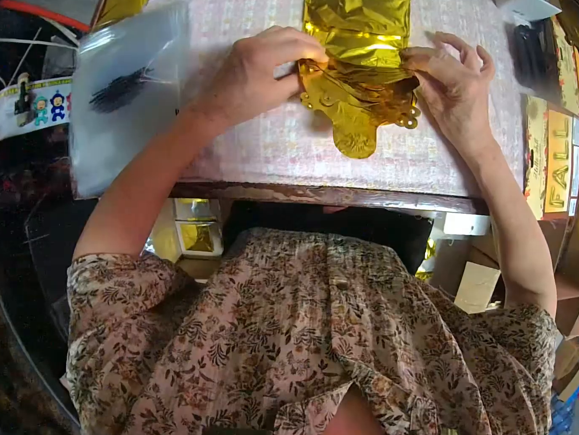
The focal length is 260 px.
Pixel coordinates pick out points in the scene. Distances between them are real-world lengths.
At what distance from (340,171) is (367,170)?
0.032m

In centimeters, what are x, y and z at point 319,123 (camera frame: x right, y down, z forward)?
(3.2, -10.9, 28.8)

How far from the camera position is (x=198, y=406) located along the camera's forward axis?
0.516 feet

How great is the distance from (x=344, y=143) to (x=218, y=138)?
159 mm

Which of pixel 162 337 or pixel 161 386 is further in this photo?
pixel 162 337

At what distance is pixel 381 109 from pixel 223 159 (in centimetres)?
18.7

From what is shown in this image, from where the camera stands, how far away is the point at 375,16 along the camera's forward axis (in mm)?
240

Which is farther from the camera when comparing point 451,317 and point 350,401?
point 451,317

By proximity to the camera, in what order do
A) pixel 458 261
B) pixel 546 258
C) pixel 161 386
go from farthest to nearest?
1. pixel 458 261
2. pixel 546 258
3. pixel 161 386

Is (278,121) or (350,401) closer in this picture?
(350,401)

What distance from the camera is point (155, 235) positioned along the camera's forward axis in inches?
33.57

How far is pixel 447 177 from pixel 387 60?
167mm

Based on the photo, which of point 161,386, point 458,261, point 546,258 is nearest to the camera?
point 161,386

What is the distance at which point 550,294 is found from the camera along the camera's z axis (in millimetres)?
193

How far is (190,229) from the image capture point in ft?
3.371

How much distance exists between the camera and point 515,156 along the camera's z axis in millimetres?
260

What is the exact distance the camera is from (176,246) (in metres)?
1.008

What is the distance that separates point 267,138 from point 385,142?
0.140 metres

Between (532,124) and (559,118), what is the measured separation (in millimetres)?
78

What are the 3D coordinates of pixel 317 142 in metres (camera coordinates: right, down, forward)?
(0.031, -0.087, 0.293)

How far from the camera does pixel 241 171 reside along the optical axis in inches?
11.91

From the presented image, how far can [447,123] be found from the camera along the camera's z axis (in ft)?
0.773

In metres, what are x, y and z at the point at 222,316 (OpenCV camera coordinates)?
(-0.068, 0.095, 0.236)
